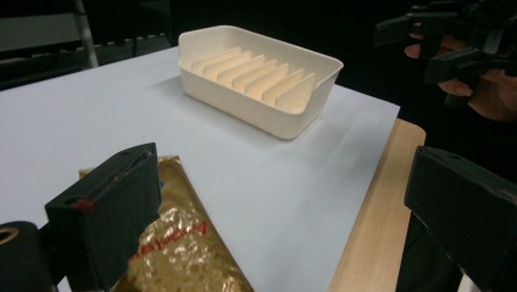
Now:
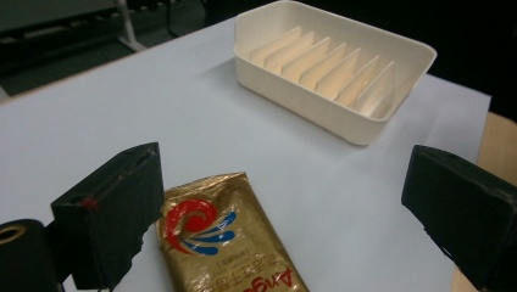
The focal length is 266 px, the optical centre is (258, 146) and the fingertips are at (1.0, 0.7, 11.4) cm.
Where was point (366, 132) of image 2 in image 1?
[287, 125]
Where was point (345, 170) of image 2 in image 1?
[272, 159]
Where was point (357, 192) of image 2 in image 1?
[281, 175]
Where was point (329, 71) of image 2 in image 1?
[257, 77]
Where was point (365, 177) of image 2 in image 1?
[288, 163]
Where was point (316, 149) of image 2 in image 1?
[247, 142]
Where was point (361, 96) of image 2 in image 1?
[281, 95]
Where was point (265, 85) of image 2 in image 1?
[205, 92]
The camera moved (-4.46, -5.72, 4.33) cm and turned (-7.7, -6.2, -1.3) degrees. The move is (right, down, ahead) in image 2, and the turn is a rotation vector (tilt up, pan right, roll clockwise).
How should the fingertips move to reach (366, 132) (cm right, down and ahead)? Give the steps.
Same point in image 1: (287, 125)
Lens distortion: small
Corrected for the turn = (287, 125) rotated by (7.7, 6.2, 1.3) degrees = (318, 89)
Disparity in x = 318 - 366 = -48 px
Pixels from centre = 318 - 258 = 60 px
Depth = (focal length · move right - pixels from centre · move ahead) / disparity = (266 · (-4.46) - 60 · 4.33) / (-48) = (-1186.36 - 259.8) / (-48) = -1446.16 / (-48) = 30.1 cm
Right of the camera = (x - centre x) · depth / focal length = (366 - 258) · 30.1 / 266 = 12.2 cm
Down from the camera = (y - centre y) · depth / focal length = (132 - 146) · 30.1 / 266 = -1.6 cm
Offset = (right, down, depth) - fingertips = (12.2, -1.6, 30.1) - (1.0, 0.7, 11.4) = (11.2, -2.3, 18.7) cm
Between the fingers? no
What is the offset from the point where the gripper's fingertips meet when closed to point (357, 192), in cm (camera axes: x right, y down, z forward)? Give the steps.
Same point in image 1: (281, 175)
Lens distortion: small
Corrected for the turn = (281, 175) rotated by (7.7, 6.2, 1.3) degrees = (310, 140)
Disparity in y = 140 - 192 = -52 px
Pixels from centre = 140 - 146 = -6 px
Depth = (focal length · move down - pixels from centre · move ahead) / disparity = (266 · (-5.72) - (-6) · 4.33) / (-52) = (-1521.52 - (-25.98)) / (-52) = -1495.54 / (-52) = 28.8 cm
Right of the camera ≈ 10.8 cm
Down from the camera ≈ 5.1 cm
Offset = (right, down, depth) - fingertips = (10.8, 5.1, 28.8) - (1.0, 0.7, 11.4) = (9.8, 4.4, 17.4) cm
Between the fingers? no
